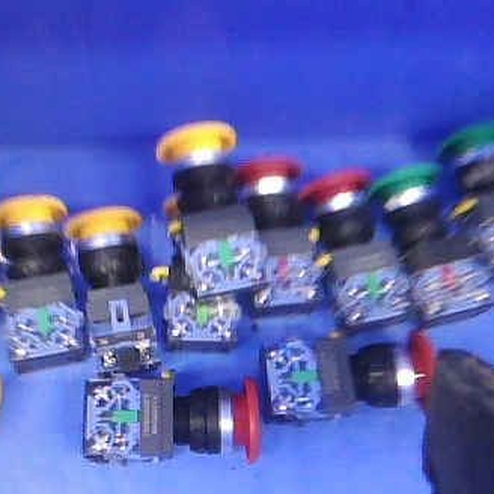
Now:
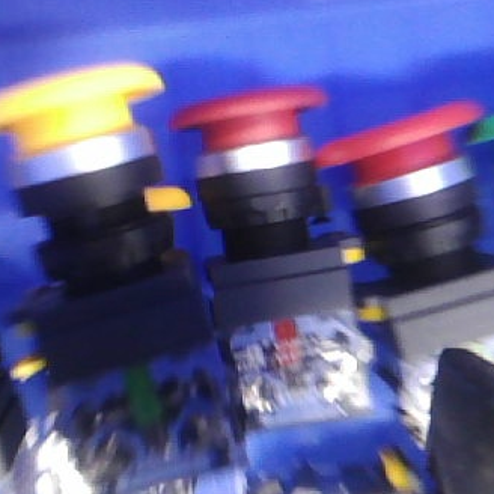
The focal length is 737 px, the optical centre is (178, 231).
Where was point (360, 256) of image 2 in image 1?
[317, 236]
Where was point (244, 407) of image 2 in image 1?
[262, 294]
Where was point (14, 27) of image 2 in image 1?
[155, 132]
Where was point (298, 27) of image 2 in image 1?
[286, 147]
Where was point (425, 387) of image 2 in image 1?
[347, 292]
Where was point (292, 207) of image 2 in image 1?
[285, 209]
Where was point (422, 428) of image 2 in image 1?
[347, 314]
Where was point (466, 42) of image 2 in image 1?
[365, 160]
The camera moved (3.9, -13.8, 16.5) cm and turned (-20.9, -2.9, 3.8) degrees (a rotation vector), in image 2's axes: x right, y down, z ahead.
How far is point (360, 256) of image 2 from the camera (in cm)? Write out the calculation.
Match in image 1: (317, 236)
Lens distortion: small
With the camera's turn undone = (317, 236) rotated by (20.9, 2.9, -3.8) degrees = (358, -58)
Parallax in y = -58 - 256 = -314 px
Pixels from centre = -58 - 231 = -289 px
Depth = (focal length × move down - pixels from centre × move ahead) / parallax = (737 × (-13.8) - (-289) × 16.5) / (-314) = (-10170.6 - (-4768.5)) / (-314) = -5402.1 / (-314) = 17.2 cm
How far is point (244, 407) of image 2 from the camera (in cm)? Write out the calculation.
Match in image 1: (262, 294)
Lens distortion: small
With the camera's turn undone = (262, 294) rotated by (20.9, 2.9, -3.8) degrees = (299, 12)
Parallax in y = 12 - 407 = -395 px
Pixels from centre = 12 - 231 = -219 px
Depth = (focal length × move down - pixels from centre × move ahead) / parallax = (737 × (-13.8) - (-219) × 16.5) / (-395) = (-10170.6 - (-3613.5)) / (-395) = -6557.1 / (-395) = 16.6 cm
